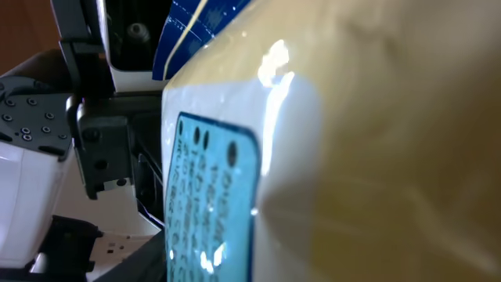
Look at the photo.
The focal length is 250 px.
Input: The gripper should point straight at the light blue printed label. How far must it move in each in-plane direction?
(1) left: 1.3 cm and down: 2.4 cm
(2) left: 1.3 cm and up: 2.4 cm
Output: 2
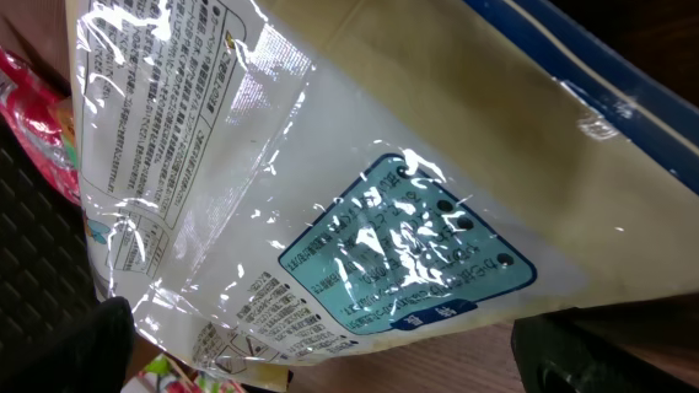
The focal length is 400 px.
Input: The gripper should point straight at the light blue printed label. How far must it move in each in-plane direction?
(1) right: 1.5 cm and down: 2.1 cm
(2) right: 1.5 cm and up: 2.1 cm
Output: 2
